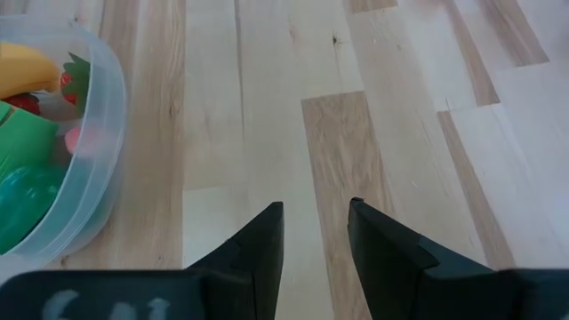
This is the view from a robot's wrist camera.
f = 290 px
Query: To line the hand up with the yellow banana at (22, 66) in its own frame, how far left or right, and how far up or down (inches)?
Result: It's 7.1 in left and 2.0 in up.
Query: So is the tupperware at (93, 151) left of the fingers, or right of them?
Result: Looks like left.
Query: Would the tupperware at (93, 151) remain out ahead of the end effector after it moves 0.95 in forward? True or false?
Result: True.
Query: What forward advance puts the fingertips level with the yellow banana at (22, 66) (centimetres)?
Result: Approx. 9.5 cm.
